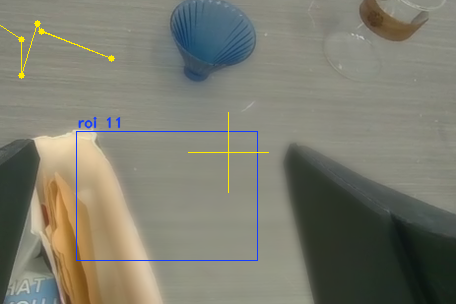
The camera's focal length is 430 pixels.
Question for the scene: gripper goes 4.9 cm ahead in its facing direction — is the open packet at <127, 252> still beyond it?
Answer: Nope.
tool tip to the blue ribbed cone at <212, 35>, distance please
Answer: Looks like 35.4 cm.
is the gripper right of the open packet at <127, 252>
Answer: Yep.
